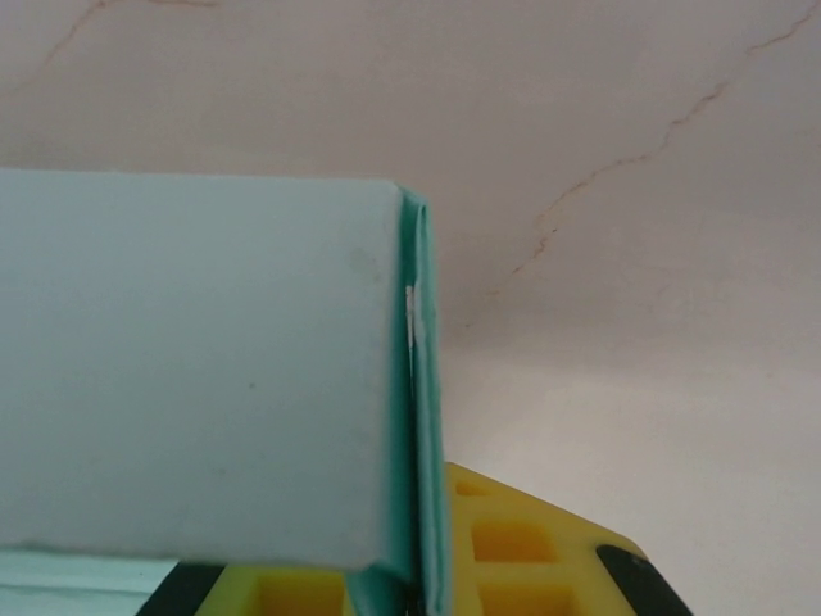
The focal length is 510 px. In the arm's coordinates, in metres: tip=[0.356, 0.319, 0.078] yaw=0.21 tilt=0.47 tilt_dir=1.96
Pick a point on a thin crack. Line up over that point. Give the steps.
Thin crack: at (751, 51)
Spot straight below the gripper: (432, 418)
Gap right in the picture ~ 0.089 m
Gap up in the picture ~ 0.106 m
Picture right, in the arm's axes = (cos(yaw), sin(yaw)) = (cos(0.21), sin(0.21)) = (0.978, 0.208)
Picture up, in the arm's axes = (-sin(yaw), cos(yaw)) = (-0.208, 0.978)
Move = gap right * picture right + gap up * picture up = 0.089 * (0.978, 0.208) + 0.106 * (-0.208, 0.978) = (0.065, 0.122) m
Target = tip + move = (0.356, 0.319) + (0.065, 0.122) = (0.421, 0.441) m
Length of the move = sqrt(0.065**2 + 0.122**2) = 0.138 m
Lined up before moving (within 0.02 m)? 0.138 >= 0.02, so no
